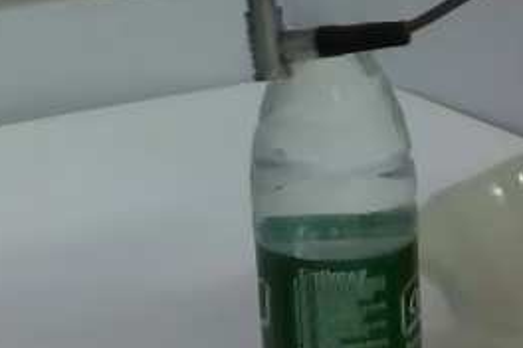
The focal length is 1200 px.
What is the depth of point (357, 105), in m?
0.418
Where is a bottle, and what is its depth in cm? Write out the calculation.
Location: (331, 165)
Edges: (258, 264), (416, 259)
Span in the image = √((416 − 258)² + (264 − 259)²) = 158 px
Real span ≈ 5.6 cm
Distance = focal length × real span ÷ span in the image = 1200 × 5.6 ÷ 158 = 42.5 cm
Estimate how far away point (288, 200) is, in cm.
42.1
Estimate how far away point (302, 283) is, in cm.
42.1
